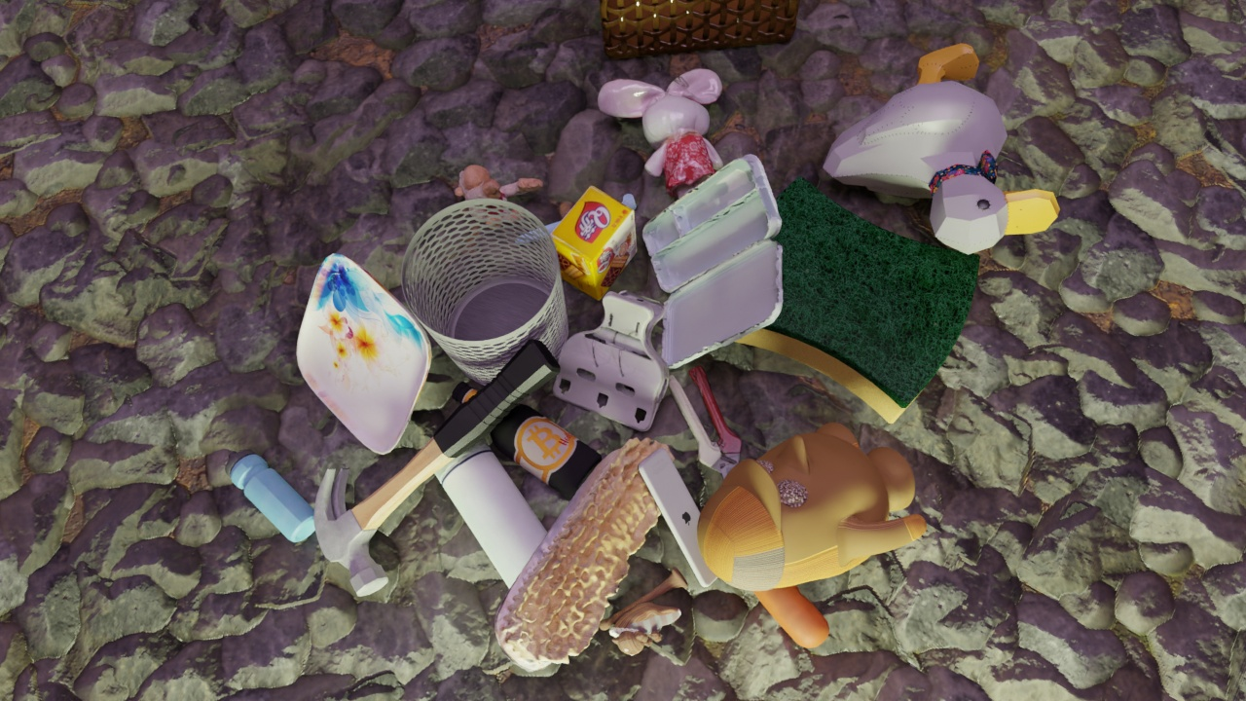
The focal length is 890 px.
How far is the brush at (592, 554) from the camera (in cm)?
88.9
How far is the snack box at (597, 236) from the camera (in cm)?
102.9
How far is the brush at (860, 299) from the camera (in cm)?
100.5
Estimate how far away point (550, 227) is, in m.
1.085
